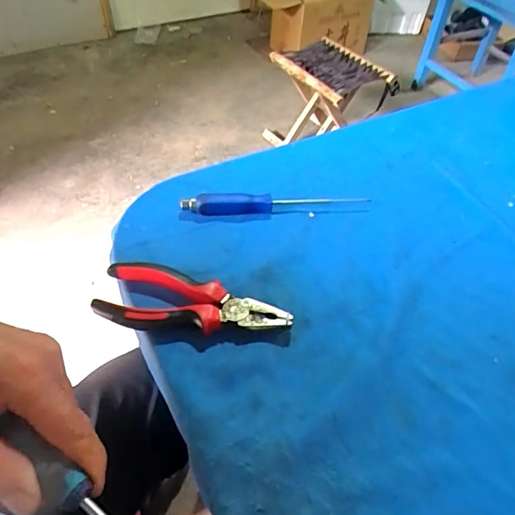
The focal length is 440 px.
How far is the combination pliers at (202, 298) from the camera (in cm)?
36.2
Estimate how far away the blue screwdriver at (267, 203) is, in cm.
44.1
